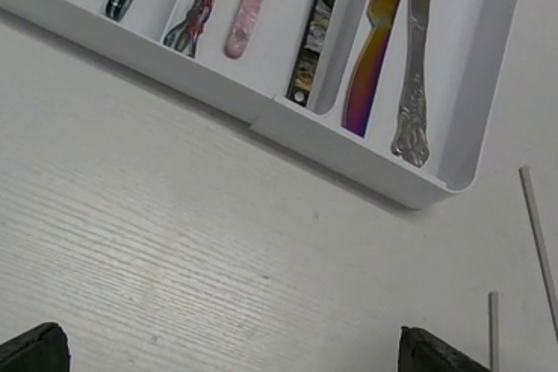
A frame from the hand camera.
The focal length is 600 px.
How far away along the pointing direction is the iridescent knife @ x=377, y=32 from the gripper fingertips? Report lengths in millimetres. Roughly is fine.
296 millimetres
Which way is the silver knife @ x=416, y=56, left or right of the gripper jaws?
right
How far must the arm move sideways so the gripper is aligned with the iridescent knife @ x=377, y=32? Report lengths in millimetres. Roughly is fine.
right by 88 millimetres
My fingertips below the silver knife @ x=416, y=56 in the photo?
yes
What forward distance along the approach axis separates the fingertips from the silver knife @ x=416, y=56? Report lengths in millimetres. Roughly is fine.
292 millimetres
